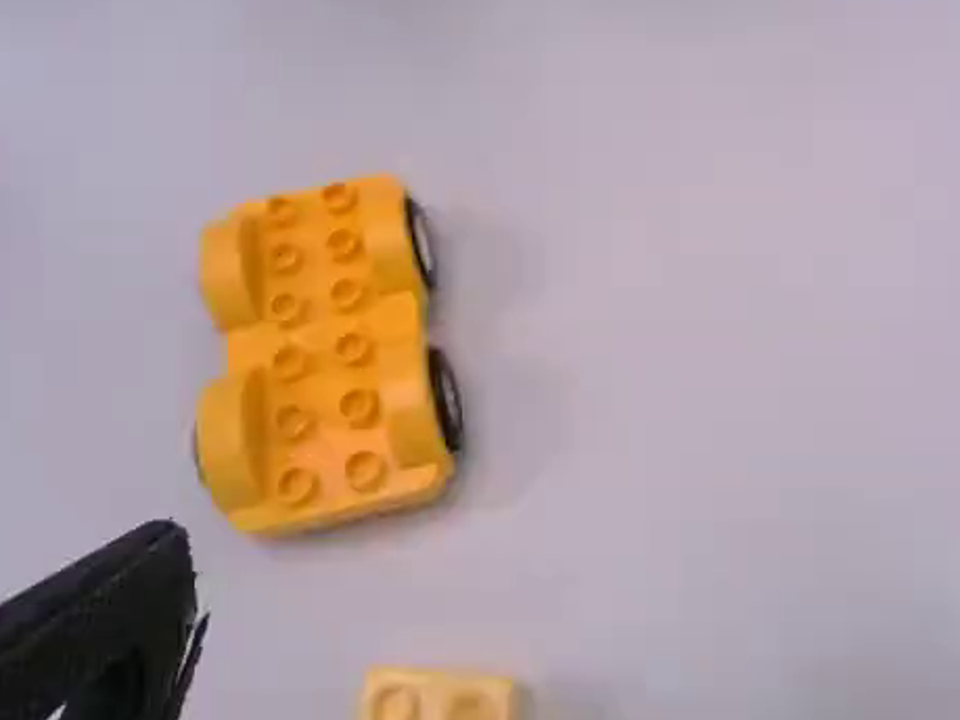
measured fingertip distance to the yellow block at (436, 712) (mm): 99
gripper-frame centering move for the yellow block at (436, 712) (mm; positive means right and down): -31, 84
